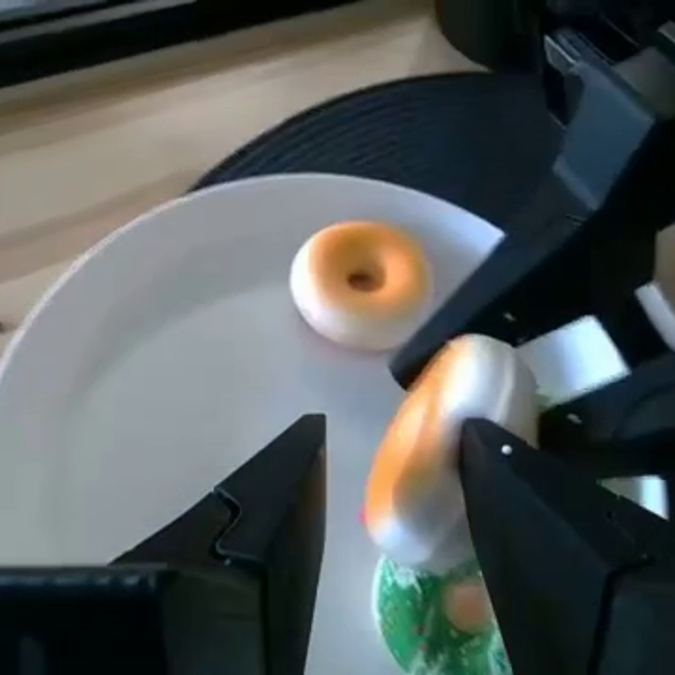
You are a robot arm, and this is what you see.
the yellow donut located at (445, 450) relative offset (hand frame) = 8 millimetres to the right, 3 millimetres down, 5 millimetres forward
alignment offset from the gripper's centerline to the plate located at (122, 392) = 84 millimetres to the left, 26 millimetres down
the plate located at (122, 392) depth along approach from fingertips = 82 millimetres
